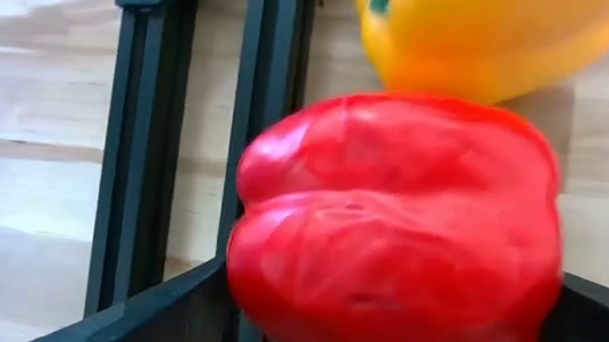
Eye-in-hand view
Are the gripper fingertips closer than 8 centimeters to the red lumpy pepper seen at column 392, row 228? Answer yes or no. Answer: Yes.
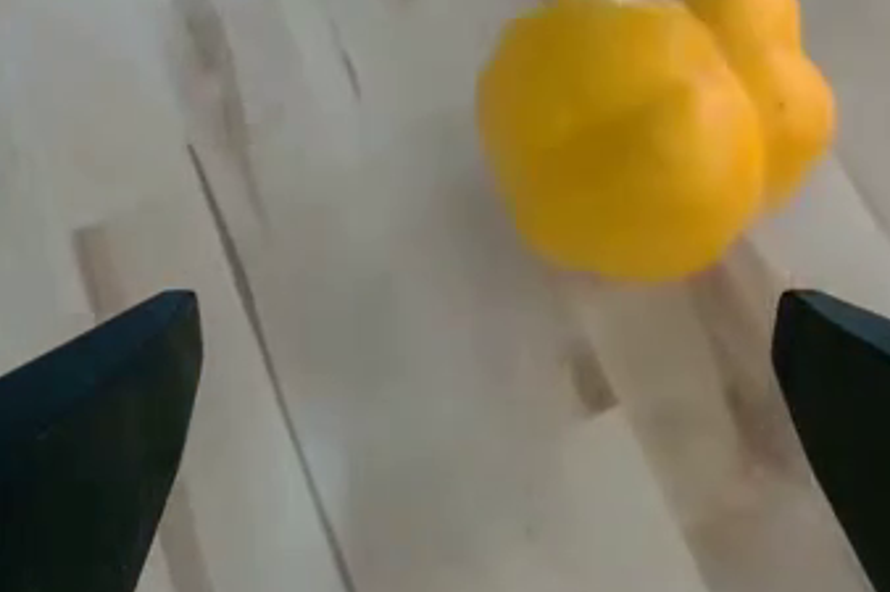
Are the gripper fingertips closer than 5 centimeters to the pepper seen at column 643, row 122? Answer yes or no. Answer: No.
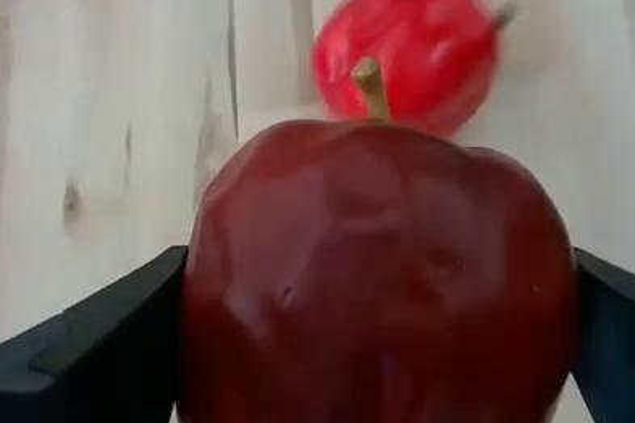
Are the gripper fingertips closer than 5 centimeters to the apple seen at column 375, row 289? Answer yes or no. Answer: Yes.
